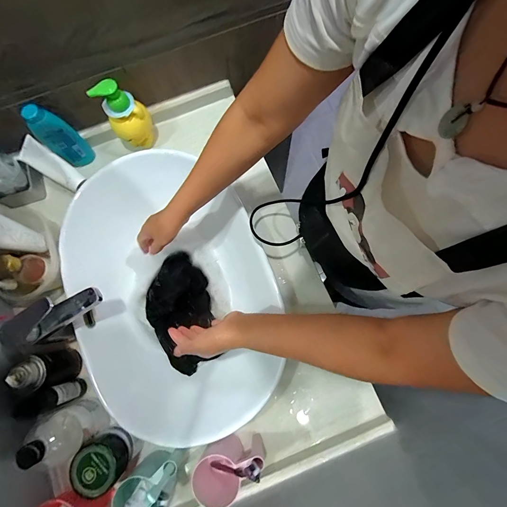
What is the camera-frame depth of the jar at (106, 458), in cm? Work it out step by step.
Edges: (125, 430), (76, 494)
Physical span across the line of sight ≈ 13.3 cm
Apparent span = sqrt((125 - 76)^2 + (494 - 430)^2) = 81 px
Focal length ≈ 280 px
Depth = focal length * physical span / apparent span = 280 * 13.3 / 81 = 46.0 cm
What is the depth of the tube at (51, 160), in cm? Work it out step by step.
Edges: (22, 145), (79, 187)
Physical span across the line of sight ≈ 15.6 cm
Apparent span = sqrt((79 - 22)^2 + (187 - 145)^2) = 71 px
Depth = focal length * physical span / apparent span = 280 * 15.6 / 71 = 61.5 cm
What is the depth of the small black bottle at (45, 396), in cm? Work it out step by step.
Edges: (12, 414), (86, 383)
Physical span across the line of sight ≈ 14.0 cm
Apparent span = sqrt((86 - 12)^2 + (414 - 383)^2) = 80 px
Depth = focal length * physical span / apparent span = 280 * 14.0 / 80 = 49.0 cm
